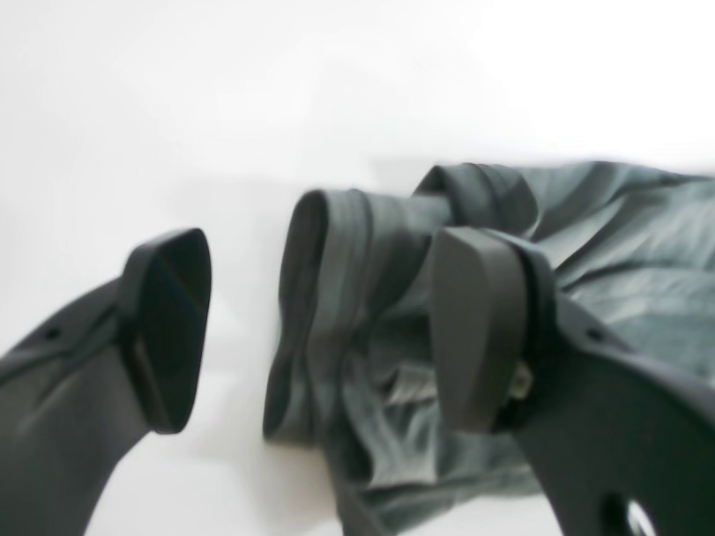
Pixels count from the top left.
the surface at column 359, row 371 vs the surface at column 67, row 204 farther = The surface at column 359, row 371
the surface at column 565, row 485 camera distance = 78 millimeters
sensor-to-surface at column 419, row 128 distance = 214 millimeters
distance between the surface at column 359, row 371 and the surface at column 565, row 485 = 127 millimeters
the surface at column 361, row 443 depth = 199 millimeters
